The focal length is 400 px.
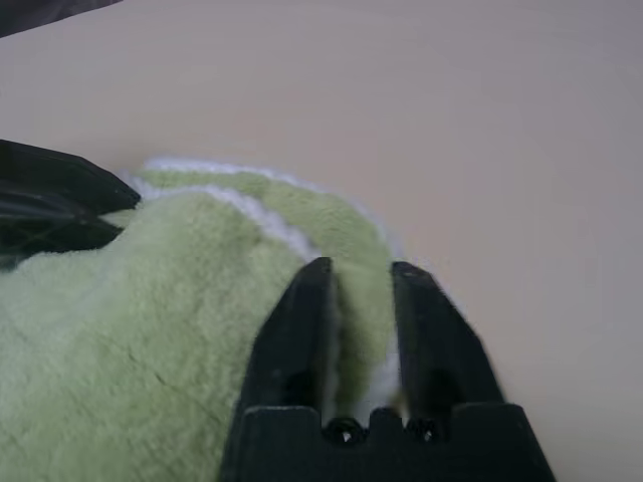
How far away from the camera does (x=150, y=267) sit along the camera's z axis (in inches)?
4.90

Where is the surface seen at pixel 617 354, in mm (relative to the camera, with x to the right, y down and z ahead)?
(110, 43, 145)

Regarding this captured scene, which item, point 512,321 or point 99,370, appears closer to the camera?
point 99,370

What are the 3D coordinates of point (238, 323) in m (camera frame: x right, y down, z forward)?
(-0.022, 0.024, 0.112)

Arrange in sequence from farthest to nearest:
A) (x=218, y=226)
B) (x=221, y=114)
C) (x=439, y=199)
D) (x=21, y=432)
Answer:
1. (x=221, y=114)
2. (x=439, y=199)
3. (x=218, y=226)
4. (x=21, y=432)

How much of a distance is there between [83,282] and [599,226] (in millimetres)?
225

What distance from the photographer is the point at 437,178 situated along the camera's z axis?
22.5 cm

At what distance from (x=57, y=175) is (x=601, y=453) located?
209mm

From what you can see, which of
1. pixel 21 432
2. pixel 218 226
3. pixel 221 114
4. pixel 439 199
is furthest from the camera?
pixel 221 114

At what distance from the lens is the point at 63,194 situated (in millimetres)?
151

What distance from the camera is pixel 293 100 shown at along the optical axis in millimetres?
304

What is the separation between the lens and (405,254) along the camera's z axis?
18.5 centimetres

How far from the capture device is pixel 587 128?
255 mm

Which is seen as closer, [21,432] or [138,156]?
[21,432]

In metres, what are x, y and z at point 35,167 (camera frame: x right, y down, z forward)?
(-0.108, -0.028, 0.151)

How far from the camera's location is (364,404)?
11.3 centimetres

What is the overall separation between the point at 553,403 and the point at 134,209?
17.2 cm

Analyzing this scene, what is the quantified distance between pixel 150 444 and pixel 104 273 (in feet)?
0.202

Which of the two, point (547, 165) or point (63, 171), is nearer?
point (63, 171)

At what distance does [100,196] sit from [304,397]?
0.418 feet

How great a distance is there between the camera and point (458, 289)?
0.170m

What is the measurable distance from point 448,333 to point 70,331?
10.5 cm

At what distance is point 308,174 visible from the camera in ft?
0.766
